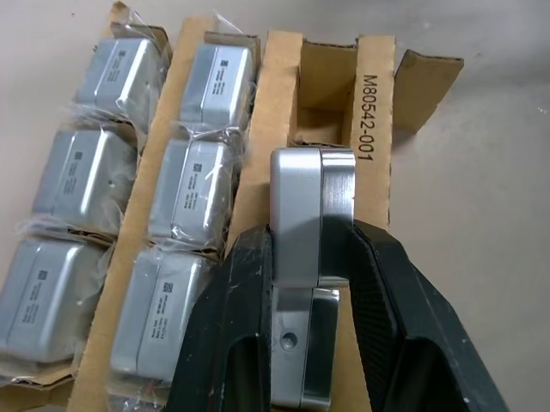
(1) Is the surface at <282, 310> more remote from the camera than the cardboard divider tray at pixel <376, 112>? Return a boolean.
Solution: false
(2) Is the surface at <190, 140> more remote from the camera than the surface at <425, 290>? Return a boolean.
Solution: true
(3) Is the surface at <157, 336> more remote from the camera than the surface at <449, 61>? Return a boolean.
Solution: false
